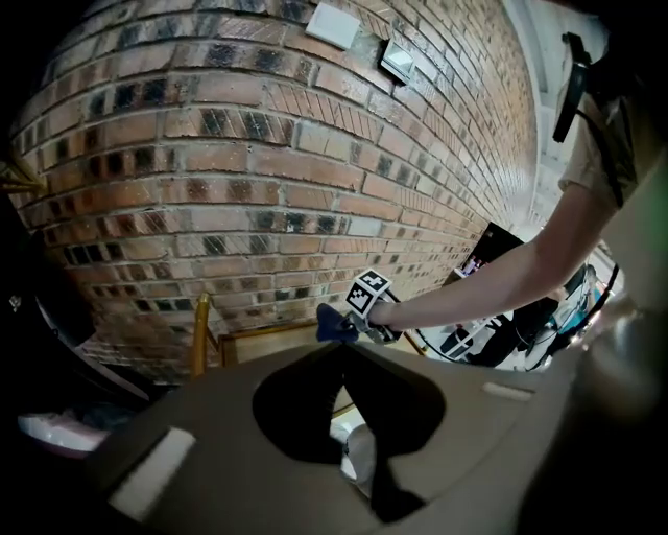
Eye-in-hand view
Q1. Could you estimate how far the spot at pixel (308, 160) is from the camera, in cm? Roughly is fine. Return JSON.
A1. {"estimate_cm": 28}

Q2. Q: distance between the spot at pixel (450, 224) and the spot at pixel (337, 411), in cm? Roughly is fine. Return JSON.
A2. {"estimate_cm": 88}

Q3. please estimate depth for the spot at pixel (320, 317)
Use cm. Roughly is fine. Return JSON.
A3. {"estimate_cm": 43}

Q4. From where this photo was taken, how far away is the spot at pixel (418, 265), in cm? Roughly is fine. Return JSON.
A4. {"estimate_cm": 77}

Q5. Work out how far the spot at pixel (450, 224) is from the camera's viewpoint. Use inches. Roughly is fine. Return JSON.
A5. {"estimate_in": 26}

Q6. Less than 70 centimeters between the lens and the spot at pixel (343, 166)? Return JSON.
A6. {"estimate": true}

